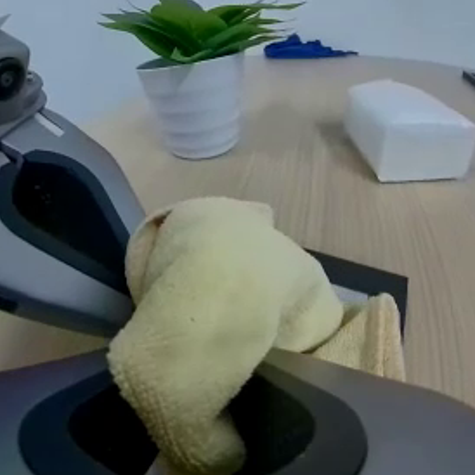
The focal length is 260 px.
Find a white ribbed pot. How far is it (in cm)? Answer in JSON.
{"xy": [198, 113], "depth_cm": 23.1}
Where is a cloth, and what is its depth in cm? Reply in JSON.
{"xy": [210, 316], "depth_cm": 7.2}
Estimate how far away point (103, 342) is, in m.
0.13
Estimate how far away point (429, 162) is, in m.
0.18
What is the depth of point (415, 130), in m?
0.16
